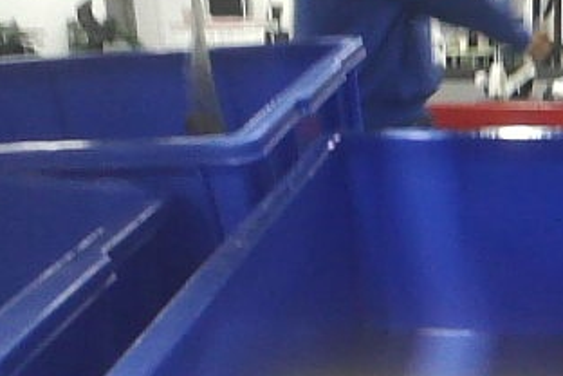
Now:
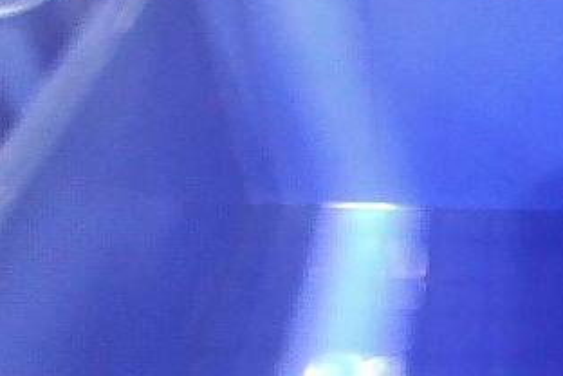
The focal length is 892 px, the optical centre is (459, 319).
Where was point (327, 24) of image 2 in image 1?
[434, 195]
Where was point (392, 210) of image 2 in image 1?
[469, 334]
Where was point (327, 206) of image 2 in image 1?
[421, 330]
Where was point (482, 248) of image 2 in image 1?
[541, 361]
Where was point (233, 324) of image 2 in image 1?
out of view
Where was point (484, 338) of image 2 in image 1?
out of view
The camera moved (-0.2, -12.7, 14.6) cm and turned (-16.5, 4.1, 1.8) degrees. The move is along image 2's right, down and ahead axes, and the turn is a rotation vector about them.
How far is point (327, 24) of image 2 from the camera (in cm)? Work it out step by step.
In image 1: (434, 195)
Lens distortion: small
Without the rotation = (434, 195) rotated by (16.5, -4.1, -1.8) degrees = (356, -85)
Parallax in y = -85 - 24 = -109 px
Pixels from centre = -85 - 319 = -404 px
Depth = (focal length * move down - pixels from centre * move ahead) / parallax = (892 * (-12.7) - (-404) * 14.6) / (-109) = (-11328.4 - (-5898.4)) / (-109) = -5430 / (-109) = 49.8 cm
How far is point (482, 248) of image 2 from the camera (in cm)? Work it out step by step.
In image 1: (541, 361)
Lens distortion: small
Without the rotation = (541, 361) rotated by (16.5, -4.1, -1.8) degrees = (475, 98)
Parallax in y = 98 - 248 = -150 px
Pixels from centre = 98 - 319 = -221 px
Depth = (focal length * move down - pixels from centre * move ahead) / parallax = (892 * (-12.7) - (-221) * 14.6) / (-150) = (-11328.4 - (-3226.6)) / (-150) = -8101.8 / (-150) = 54.0 cm
